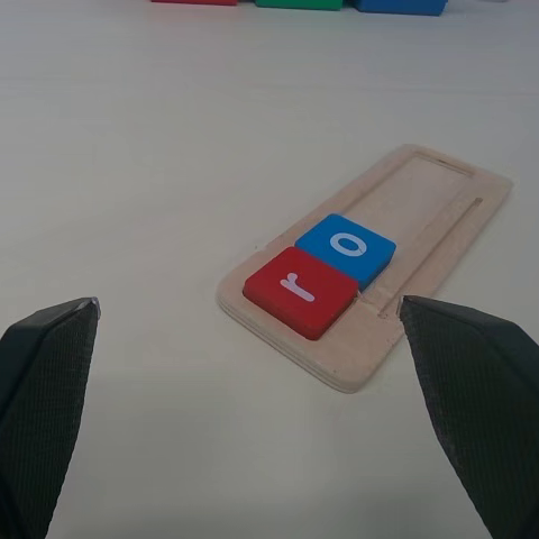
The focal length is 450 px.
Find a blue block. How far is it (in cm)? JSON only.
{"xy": [343, 244], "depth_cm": 18.1}
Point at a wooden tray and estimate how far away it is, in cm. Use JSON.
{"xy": [425, 199], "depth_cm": 22.5}
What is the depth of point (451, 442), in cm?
8.2
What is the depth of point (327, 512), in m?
0.105
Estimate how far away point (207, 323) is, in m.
0.163
